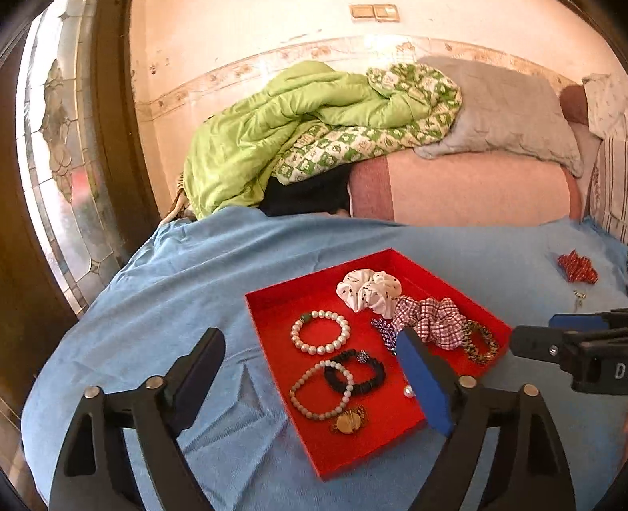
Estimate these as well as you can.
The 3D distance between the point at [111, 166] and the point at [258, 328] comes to 0.939 m.
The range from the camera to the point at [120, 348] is 0.252 m.
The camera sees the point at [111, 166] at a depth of 0.679 m.
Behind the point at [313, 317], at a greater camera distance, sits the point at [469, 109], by 0.165 m.
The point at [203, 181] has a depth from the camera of 0.603 m.
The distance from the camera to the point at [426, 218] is 0.558 m.
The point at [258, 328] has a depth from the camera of 0.292 m.
